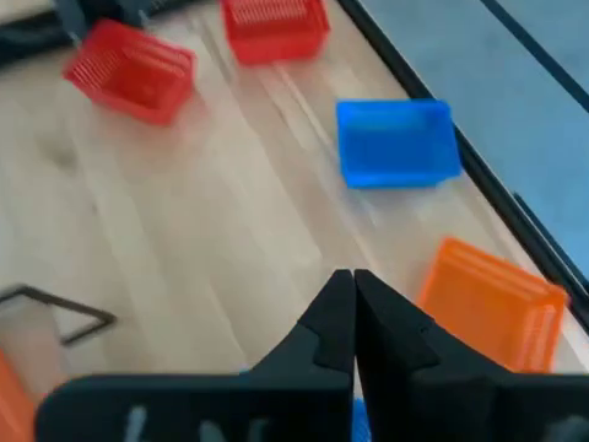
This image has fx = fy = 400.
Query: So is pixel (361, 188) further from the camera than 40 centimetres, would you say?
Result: yes
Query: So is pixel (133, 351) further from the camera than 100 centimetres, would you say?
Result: no
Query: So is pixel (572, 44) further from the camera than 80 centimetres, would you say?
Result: yes
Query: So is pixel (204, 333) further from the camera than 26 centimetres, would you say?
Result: yes
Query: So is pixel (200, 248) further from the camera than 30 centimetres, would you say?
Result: yes
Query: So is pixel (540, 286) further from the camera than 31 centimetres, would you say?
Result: yes
